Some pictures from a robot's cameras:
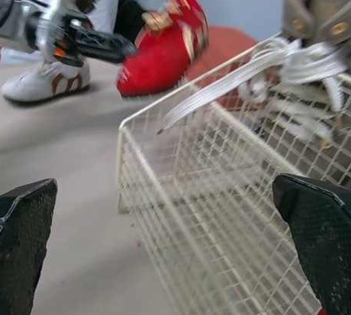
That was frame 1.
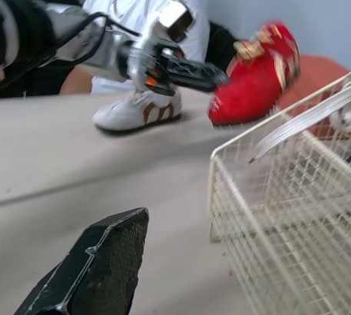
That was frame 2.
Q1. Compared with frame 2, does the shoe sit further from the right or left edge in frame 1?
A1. Right.

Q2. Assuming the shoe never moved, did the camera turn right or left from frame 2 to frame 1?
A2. Right.

